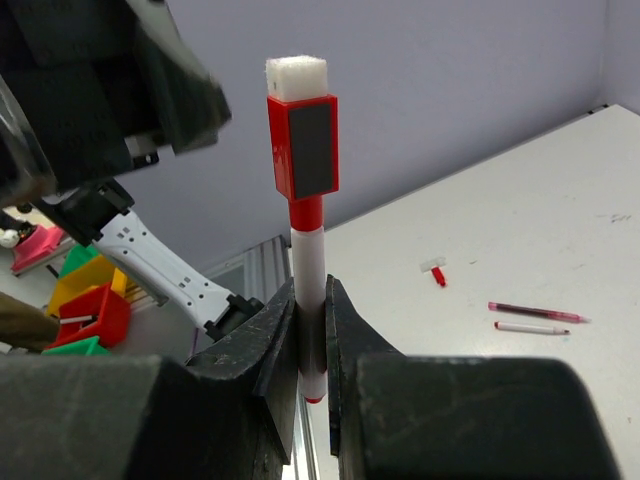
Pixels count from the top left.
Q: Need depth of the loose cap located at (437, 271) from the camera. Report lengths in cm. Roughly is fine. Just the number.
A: 63
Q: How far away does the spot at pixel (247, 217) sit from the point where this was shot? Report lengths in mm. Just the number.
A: 819
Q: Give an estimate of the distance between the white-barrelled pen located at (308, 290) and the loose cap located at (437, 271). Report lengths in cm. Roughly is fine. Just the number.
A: 55
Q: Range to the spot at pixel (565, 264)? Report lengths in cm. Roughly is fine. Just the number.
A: 56
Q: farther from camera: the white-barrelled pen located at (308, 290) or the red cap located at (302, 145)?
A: white-barrelled pen
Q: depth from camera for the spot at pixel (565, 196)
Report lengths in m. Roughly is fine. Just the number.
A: 0.64
